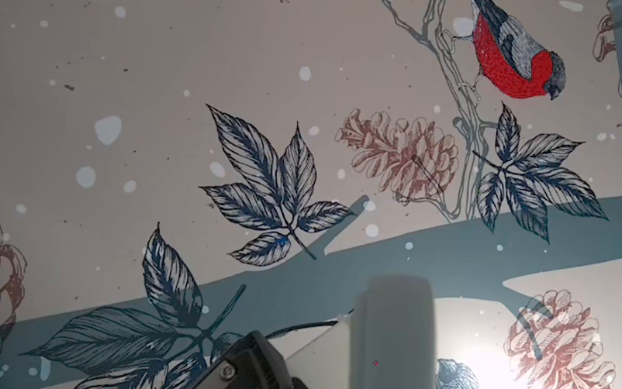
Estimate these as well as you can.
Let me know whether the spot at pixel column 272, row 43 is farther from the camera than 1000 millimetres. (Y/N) N
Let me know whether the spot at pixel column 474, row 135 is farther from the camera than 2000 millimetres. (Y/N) N
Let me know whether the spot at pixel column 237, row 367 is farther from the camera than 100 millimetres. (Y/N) Y
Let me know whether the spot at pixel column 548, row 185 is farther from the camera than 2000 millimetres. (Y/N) N
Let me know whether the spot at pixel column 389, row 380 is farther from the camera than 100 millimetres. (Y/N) N
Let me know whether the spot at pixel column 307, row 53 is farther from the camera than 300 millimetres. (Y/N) Y
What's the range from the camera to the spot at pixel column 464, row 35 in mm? 716 millimetres
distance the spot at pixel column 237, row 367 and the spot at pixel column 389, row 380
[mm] 188 millimetres
